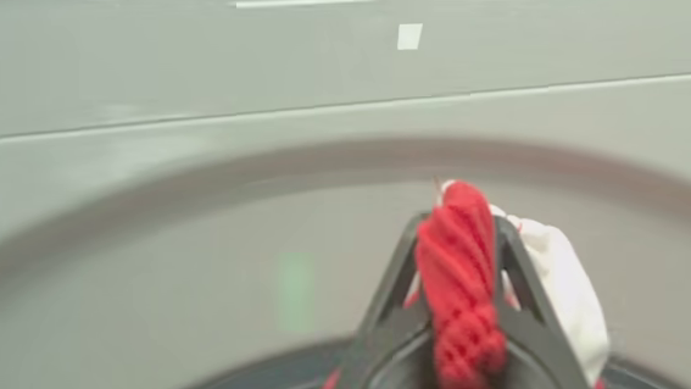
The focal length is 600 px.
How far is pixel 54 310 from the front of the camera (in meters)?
0.175

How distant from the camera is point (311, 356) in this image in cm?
17.2

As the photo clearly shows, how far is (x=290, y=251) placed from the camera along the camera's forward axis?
172mm

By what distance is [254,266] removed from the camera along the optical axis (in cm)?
17.3

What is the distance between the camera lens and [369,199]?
0.562ft

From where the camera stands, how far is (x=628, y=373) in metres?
0.163

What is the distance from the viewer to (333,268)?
0.558 feet

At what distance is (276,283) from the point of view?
6.79 inches
